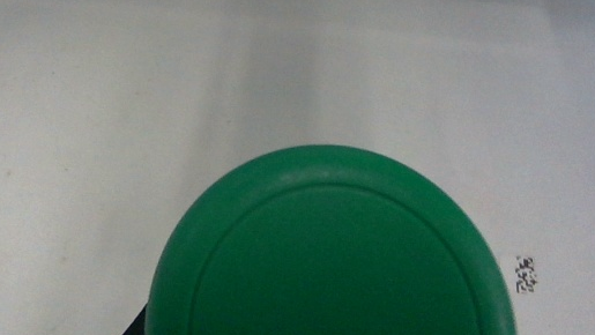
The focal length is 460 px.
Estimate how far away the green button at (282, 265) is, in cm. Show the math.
True size ≈ 5.1 cm
Opposite edges: (157, 265), (497, 265)
Apparent size = 497 - 157 = 340 px
Distance = focal length × true size / apparent size = 460 × 5.1 / 340 = 6.9 cm
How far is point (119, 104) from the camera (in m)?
0.294
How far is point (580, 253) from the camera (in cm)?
24.1
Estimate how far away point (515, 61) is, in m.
0.311
